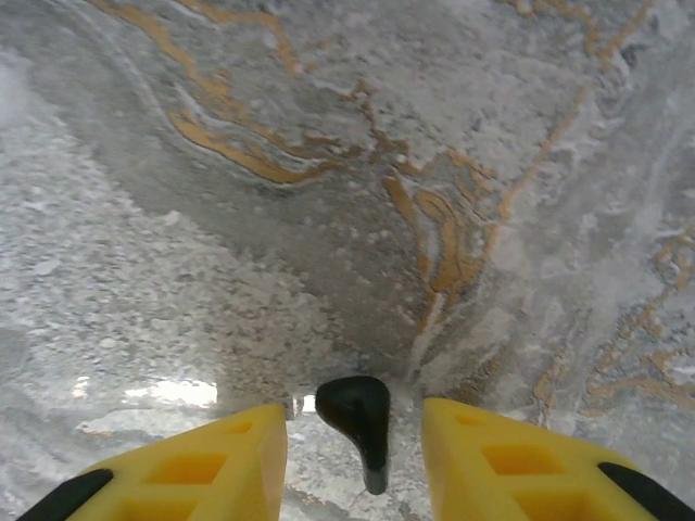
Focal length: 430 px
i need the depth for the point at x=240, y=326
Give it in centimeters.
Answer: It's 9 centimeters away.
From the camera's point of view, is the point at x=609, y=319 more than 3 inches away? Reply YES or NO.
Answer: YES
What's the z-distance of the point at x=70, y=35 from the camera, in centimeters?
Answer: Roughly 8 centimeters.
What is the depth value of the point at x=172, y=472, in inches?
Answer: It's 3 inches away.
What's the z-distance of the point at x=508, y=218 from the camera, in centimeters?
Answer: Somewhere near 9 centimeters.
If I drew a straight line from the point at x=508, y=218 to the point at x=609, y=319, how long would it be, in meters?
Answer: 0.03 meters or so.
